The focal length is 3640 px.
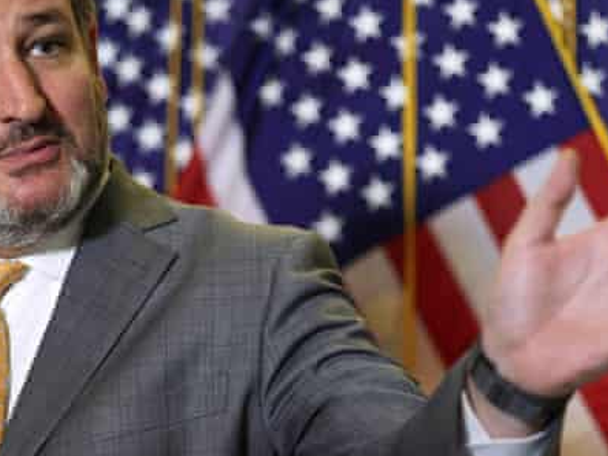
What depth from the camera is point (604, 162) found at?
6.62 meters

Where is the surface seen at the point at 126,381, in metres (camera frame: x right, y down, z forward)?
(-0.18, 0.16, 3.76)

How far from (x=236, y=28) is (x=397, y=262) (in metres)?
0.80

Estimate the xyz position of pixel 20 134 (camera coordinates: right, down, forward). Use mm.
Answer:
(-301, -99, 3870)

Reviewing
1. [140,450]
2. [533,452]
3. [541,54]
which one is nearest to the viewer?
[533,452]

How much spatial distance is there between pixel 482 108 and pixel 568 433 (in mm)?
680

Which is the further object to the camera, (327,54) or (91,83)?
(327,54)

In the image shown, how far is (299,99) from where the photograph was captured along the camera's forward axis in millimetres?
6949

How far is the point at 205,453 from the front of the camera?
3.73 metres

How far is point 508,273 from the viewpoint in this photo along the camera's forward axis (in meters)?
2.70

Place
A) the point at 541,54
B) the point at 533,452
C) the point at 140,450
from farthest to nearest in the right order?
the point at 541,54
the point at 140,450
the point at 533,452

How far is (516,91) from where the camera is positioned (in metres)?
6.74

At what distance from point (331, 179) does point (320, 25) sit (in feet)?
1.07

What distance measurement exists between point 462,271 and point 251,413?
3.02m

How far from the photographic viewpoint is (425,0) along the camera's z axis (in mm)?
6891

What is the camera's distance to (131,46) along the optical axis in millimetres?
7831

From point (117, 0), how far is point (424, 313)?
1431 mm

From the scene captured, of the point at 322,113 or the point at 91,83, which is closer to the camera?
the point at 91,83

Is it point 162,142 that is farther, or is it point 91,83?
point 162,142

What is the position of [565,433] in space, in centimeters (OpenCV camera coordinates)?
(46, 36, 643)

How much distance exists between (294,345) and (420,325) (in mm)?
3051

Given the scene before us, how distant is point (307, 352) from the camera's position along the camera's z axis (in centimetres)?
371

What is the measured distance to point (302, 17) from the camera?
7011 millimetres
